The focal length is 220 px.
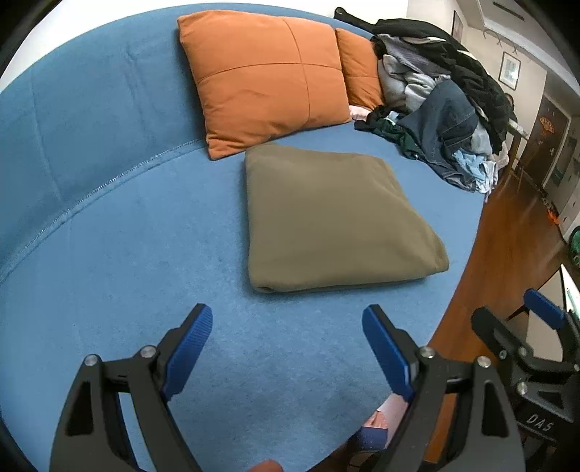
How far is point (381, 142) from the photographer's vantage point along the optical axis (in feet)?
2.066

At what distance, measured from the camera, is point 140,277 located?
1.009 ft

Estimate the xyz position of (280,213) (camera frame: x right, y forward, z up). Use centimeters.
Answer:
(-0.8, 31.2, 4.7)

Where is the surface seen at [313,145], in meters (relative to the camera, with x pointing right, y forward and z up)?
(0.074, 0.553, 0.270)

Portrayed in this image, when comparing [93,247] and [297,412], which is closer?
[297,412]

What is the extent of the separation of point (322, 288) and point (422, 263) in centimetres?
15.0

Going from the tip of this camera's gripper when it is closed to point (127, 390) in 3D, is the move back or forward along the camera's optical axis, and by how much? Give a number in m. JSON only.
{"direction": "back", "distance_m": 0.070}

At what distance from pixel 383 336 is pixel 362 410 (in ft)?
0.686

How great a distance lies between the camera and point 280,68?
16.67 inches

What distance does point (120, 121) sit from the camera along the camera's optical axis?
1.158 feet

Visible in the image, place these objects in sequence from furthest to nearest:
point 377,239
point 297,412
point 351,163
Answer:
point 351,163
point 377,239
point 297,412

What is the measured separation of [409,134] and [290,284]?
667 millimetres

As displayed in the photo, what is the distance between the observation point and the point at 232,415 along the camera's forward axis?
20.5cm

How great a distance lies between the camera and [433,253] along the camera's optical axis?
0.926 ft

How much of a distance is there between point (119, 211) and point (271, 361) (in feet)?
1.430

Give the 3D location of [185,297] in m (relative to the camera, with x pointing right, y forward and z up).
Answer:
(-0.146, 0.296, -0.073)

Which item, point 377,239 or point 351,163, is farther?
point 351,163

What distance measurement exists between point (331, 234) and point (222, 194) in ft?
0.812

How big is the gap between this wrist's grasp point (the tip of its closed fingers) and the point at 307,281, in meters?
0.144

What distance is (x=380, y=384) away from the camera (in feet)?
0.756

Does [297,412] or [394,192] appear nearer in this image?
[297,412]

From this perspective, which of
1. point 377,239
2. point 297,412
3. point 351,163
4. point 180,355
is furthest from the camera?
point 351,163

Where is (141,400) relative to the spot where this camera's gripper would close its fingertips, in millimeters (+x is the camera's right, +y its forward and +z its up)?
(-46, -82, -15)

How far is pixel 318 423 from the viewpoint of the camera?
20.2 centimetres

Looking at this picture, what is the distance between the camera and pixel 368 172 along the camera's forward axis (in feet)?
1.179

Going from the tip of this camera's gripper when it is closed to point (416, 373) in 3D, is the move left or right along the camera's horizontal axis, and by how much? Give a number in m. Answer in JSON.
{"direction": "right", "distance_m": 0.051}

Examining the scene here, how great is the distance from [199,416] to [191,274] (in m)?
0.207
